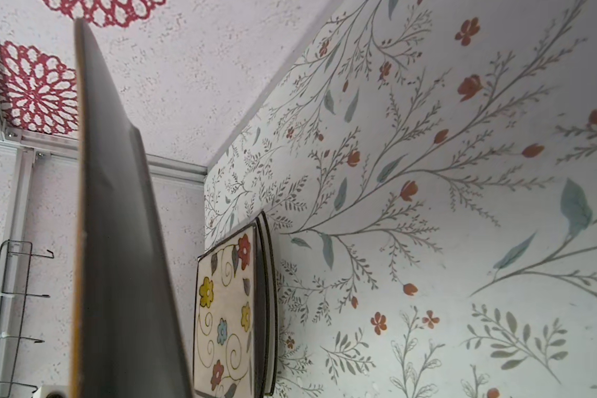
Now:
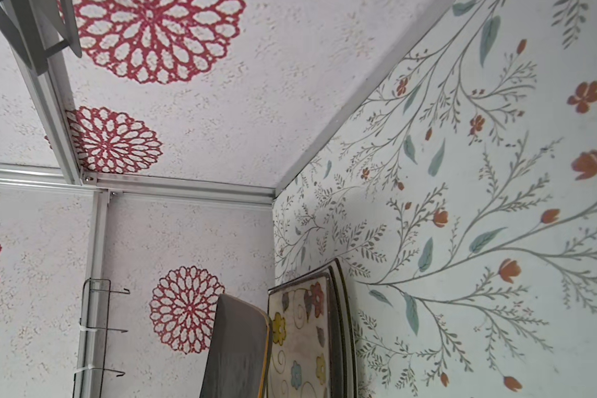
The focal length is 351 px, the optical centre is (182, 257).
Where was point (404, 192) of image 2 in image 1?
[323, 142]
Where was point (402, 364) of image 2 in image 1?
[318, 299]
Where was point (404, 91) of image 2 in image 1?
[325, 52]
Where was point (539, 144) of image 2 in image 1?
[433, 78]
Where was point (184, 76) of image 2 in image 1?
[121, 20]
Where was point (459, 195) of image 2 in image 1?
[369, 134]
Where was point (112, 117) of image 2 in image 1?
[42, 60]
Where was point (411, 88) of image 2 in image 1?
[331, 48]
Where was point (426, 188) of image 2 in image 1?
[342, 134]
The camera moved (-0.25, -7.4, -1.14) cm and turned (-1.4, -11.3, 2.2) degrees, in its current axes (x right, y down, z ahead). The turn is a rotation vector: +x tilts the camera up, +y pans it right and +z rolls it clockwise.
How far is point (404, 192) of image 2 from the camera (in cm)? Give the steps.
Same point in image 1: (323, 142)
Lens distortion: small, but non-square pixels can throw off triangulation
Depth by eye ≈ 35.9 cm
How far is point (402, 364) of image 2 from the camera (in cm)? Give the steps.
Same point in image 1: (318, 299)
Lens distortion: small, but non-square pixels can throw off triangulation
Depth by eye ≈ 35.1 cm
